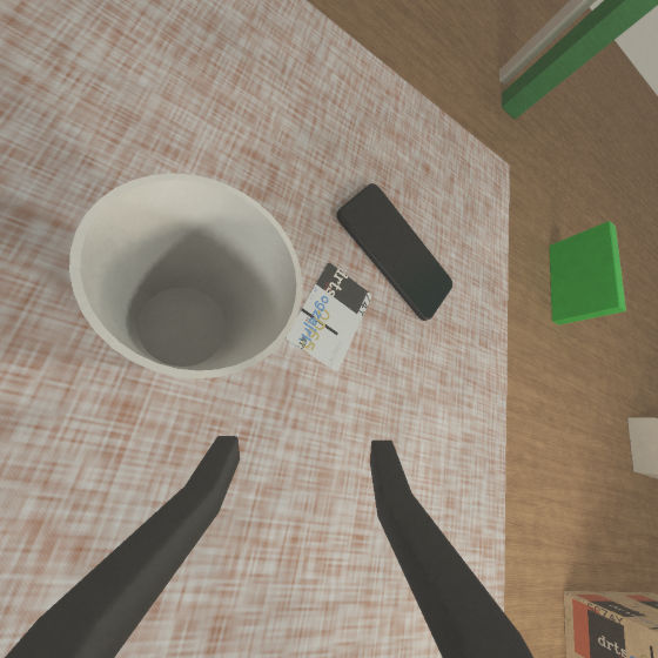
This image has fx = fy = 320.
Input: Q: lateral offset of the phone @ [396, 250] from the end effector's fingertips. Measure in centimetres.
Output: About 7.4cm to the right, I think.
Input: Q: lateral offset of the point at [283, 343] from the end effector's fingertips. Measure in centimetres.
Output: About 3.0cm to the left, I think.
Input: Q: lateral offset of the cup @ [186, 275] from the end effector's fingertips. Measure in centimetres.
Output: About 8.7cm to the left, I think.
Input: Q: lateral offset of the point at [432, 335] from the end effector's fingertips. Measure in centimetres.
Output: About 11.5cm to the right, I think.
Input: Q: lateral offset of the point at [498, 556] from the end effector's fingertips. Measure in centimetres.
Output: About 17.4cm to the right, I think.
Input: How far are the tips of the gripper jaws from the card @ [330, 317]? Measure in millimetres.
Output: roughly 169mm
